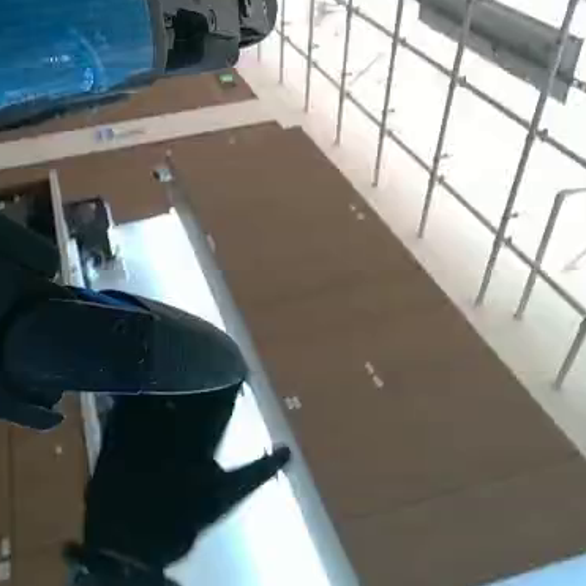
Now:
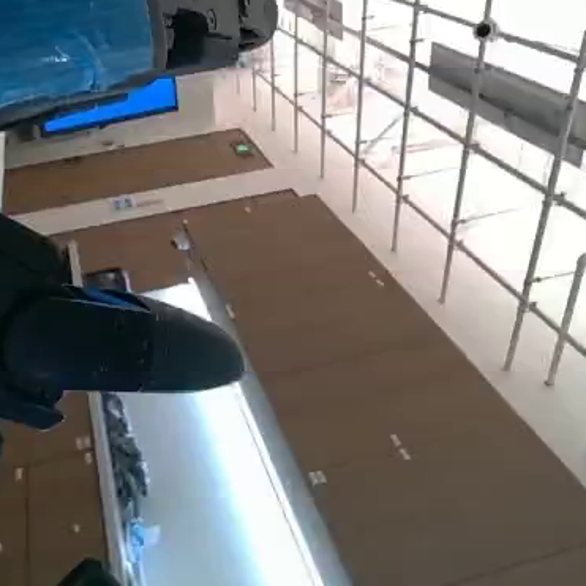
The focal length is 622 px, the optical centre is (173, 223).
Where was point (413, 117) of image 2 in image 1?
[400, 49]
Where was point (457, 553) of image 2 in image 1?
[423, 473]
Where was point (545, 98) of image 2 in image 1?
[536, 32]
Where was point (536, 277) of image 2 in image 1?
[513, 212]
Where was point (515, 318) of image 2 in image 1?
[491, 252]
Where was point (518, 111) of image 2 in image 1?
[508, 44]
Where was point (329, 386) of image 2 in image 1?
[307, 316]
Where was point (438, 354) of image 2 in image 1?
[414, 287]
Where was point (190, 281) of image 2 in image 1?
[171, 212]
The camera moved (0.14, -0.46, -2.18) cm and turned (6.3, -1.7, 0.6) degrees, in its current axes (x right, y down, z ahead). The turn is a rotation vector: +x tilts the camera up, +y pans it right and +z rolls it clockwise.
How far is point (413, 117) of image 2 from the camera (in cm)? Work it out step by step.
Match in image 1: (400, 49)
Lens distortion: small
Corrected for the turn = (400, 49) rotated by (-6.3, 1.7, -0.6) degrees = (414, 117)
Disparity in x = 414 − 413 = 1 px, too small to triangulate
Depth ≈ 365.0 cm
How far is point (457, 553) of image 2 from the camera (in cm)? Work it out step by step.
Match in image 1: (423, 473)
Lens distortion: small
Corrected for the turn = (423, 473) rotated by (-6.3, 1.7, -0.6) degrees = (462, 557)
Disparity in x = 462 − 457 = 5 px, too small to triangulate
Depth ≈ 188.7 cm
